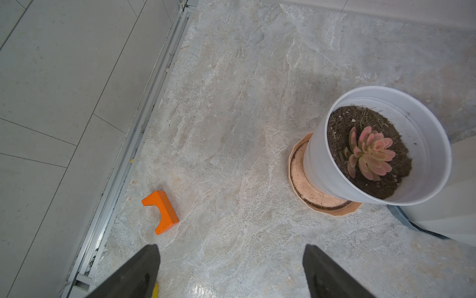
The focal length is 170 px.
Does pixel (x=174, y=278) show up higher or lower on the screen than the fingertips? Lower
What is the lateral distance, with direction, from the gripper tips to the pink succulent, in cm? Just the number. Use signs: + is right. 17.0
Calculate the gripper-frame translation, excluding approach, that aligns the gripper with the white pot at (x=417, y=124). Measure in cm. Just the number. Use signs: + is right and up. [22.5, 3.0]
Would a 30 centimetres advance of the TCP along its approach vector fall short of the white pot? No
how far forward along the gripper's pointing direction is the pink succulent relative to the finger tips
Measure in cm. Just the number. 11.6
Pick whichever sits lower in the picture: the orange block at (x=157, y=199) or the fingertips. The fingertips
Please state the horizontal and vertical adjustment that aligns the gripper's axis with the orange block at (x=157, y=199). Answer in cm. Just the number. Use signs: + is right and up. [-11.8, -9.0]
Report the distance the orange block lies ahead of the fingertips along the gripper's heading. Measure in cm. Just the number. 14.7
